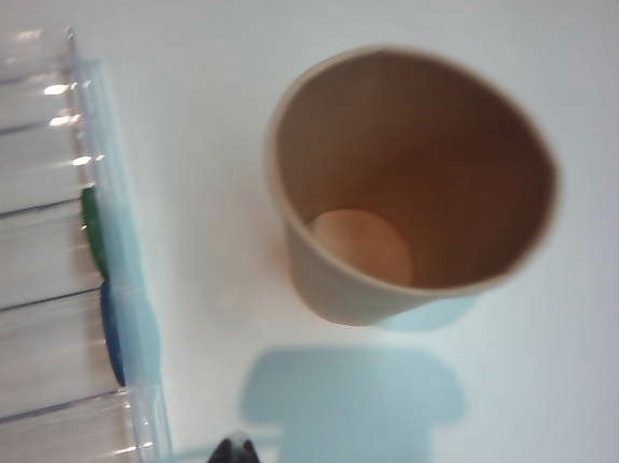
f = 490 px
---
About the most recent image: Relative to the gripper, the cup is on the right.
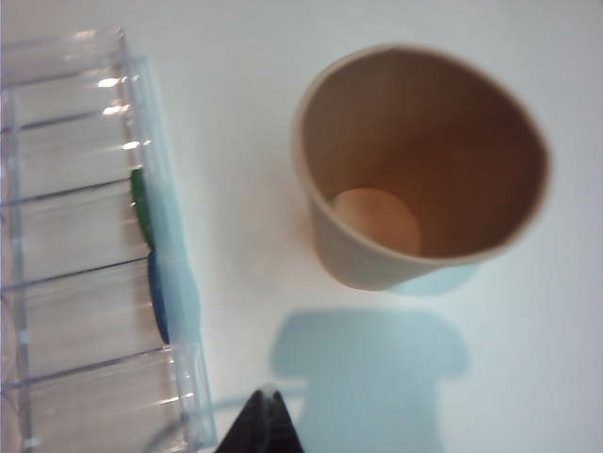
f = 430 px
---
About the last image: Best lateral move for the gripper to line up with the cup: right.
